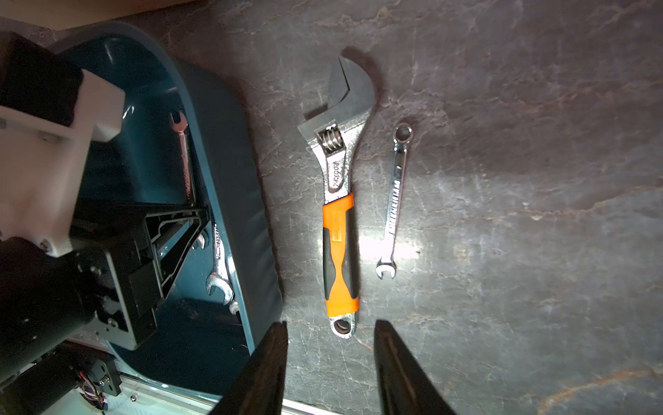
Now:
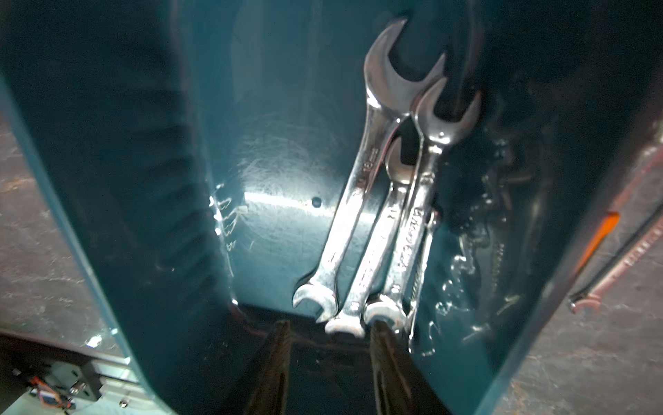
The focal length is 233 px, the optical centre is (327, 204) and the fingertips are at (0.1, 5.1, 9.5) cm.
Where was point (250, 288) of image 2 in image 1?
[184, 285]
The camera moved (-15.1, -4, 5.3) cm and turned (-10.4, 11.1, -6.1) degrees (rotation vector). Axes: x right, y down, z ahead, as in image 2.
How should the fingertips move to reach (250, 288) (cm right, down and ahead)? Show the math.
In image 1: (184, 285)
Lens distortion: small
Without the rotation = (184, 285) rotated by (10.4, -11.1, 6.1) degrees = (114, 229)
Parallax in x = 114 - 250 = -136 px
Pixels from centre = 114 - 327 = -213 px
Depth = (focal length * move right - pixels from centre * move ahead) / parallax = (233 * (-15.1) - (-213) * 5.3) / (-136) = (-3518.3 - (-1128.9)) / (-136) = -2389.4 / (-136) = 17.6 cm
Right of the camera: about -5.8 cm
Down from the camera: about 5.9 cm
From the fingertips = (right, down, depth) - fingertips = (-5.8, 5.9, 17.6) - (0.1, 5.1, 9.5) = (-5.9, 0.8, 8.1) cm
Would the fingertips close on that exact spot? no
